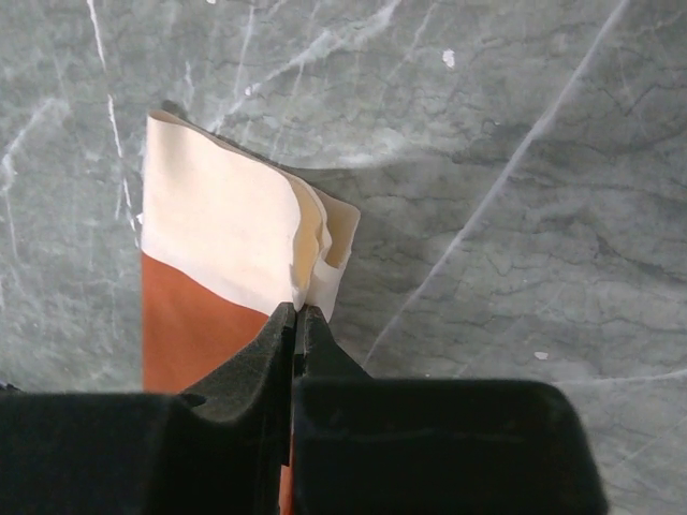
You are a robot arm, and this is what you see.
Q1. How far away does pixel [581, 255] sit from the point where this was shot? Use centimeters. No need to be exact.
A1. 15

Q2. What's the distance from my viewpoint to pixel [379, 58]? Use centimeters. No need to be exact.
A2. 15

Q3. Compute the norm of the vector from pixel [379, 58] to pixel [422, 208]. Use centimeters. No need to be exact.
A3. 5

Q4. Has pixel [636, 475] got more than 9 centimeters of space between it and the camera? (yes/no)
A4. Yes.

